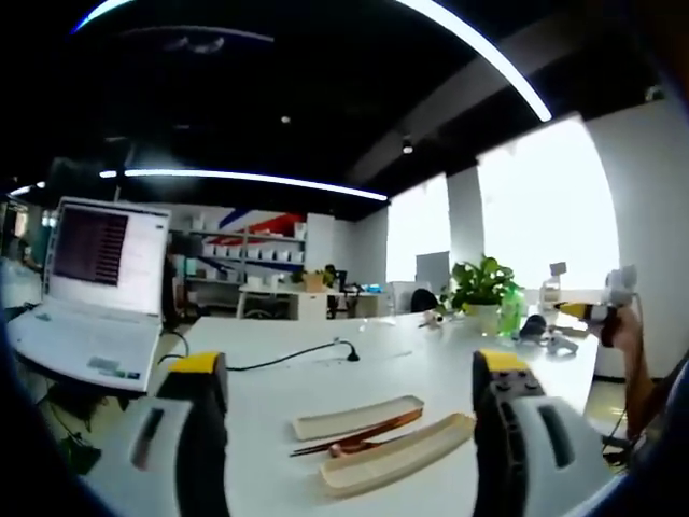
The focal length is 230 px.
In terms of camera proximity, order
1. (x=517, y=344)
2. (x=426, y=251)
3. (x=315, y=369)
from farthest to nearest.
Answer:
(x=426, y=251) → (x=517, y=344) → (x=315, y=369)

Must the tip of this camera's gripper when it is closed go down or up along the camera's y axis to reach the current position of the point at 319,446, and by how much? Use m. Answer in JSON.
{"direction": "down", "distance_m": 0.218}

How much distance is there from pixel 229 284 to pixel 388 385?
4907mm

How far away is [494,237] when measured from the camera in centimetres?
240.2

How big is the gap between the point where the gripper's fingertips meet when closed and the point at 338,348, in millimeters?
642

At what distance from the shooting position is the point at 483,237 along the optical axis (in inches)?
99.55

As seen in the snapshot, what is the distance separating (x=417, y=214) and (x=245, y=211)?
3.92 metres

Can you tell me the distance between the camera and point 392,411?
33.2 cm

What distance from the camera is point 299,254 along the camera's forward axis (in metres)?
5.31

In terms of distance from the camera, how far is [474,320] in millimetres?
857

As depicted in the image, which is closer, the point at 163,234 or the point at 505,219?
the point at 163,234

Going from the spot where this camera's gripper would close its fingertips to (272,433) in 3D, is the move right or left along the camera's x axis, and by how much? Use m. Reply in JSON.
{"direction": "left", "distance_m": 0.115}

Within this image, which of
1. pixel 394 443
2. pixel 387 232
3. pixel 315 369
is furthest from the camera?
pixel 387 232

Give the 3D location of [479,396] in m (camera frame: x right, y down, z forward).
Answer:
(0.054, 0.059, 0.070)

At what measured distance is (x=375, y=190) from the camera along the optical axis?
4469 mm

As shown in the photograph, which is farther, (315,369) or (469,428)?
(315,369)

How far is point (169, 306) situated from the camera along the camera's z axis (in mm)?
2481

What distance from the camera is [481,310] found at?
84.8 cm

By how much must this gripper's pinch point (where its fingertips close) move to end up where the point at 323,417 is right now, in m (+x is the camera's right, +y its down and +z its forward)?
(-0.045, 0.224, 0.185)

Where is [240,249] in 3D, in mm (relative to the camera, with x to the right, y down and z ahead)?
(-2529, -151, 4707)

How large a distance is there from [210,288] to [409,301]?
4.33 m

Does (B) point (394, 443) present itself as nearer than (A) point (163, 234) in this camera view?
Yes

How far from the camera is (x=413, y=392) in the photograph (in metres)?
0.41

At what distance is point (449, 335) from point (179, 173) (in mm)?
4421

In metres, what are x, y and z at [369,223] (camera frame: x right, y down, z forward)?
(0.442, -0.778, 5.356)

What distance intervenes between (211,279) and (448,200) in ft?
15.97

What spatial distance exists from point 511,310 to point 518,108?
2345 millimetres
